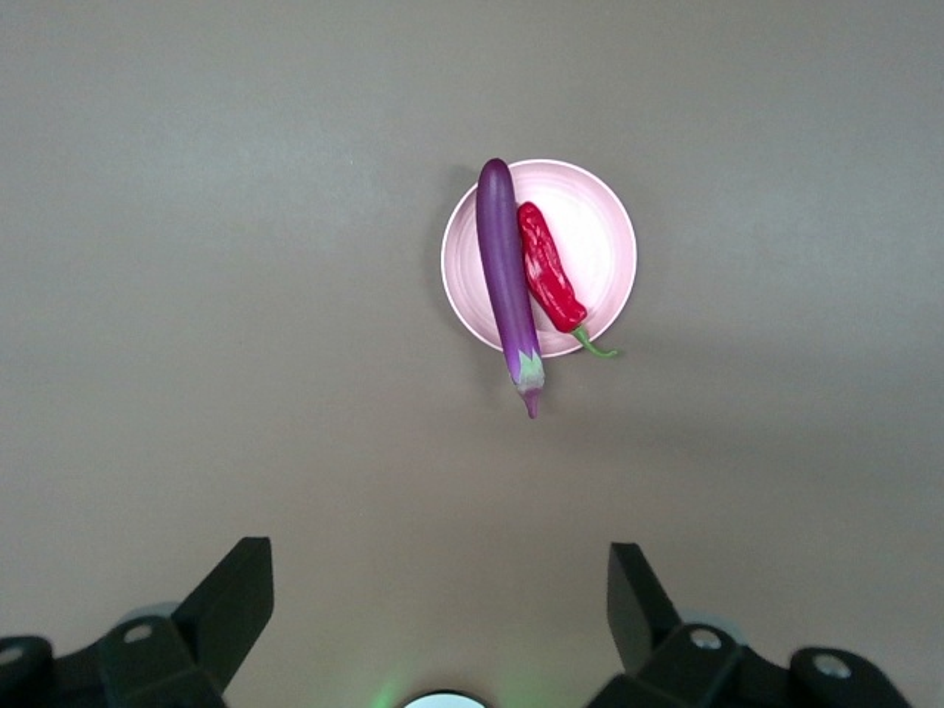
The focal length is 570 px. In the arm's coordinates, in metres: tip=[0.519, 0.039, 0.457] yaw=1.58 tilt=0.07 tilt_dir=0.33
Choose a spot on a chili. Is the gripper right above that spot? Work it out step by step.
Chili: at (549, 283)
Where the gripper would land: (457, 351)
Gap right in the picture ≈ 0.093 m
Gap up in the picture ≈ 0.072 m
Picture right, in the arm's axes = (cos(yaw), sin(yaw)) = (cos(1.58), sin(1.58)) = (-0.009, 1.000)
Picture up, in the arm's axes = (-sin(yaw), cos(yaw)) = (-1.000, -0.009)
Move = gap right * picture right + gap up * picture up = 0.093 * (-0.009, 1.000) + 0.072 * (-1.000, -0.009) = (-0.073, 0.092) m
New position = tip + move = (0.519, 0.039) + (-0.073, 0.092) = (0.446, 0.131) m
Distance to move = sqrt((-0.073)^2 + 0.092^2) = 0.117 m
Lined up (within 0.02 m)? 0.117 >= 0.02, so no
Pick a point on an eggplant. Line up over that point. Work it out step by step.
Eggplant: at (496, 207)
Where the gripper would land: (457, 351)
Gap right in the picture ≈ 0.040 m
Gap up in the picture ≈ 0.145 m
Picture right, in the arm's axes = (cos(yaw), sin(yaw)) = (cos(1.58), sin(1.58)) = (-0.009, 1.000)
Picture up, in the arm's axes = (-sin(yaw), cos(yaw)) = (-1.000, -0.009)
Move = gap right * picture right + gap up * picture up = 0.040 * (-0.009, 1.000) + 0.145 * (-1.000, -0.009) = (-0.145, 0.039) m
New position = tip + move = (0.519, 0.039) + (-0.145, 0.039) = (0.374, 0.078) m
Distance to move = sqrt((-0.145)^2 + 0.039^2) = 0.150 m
Already lined up (within 0.02 m)? 0.150 >= 0.02, so no
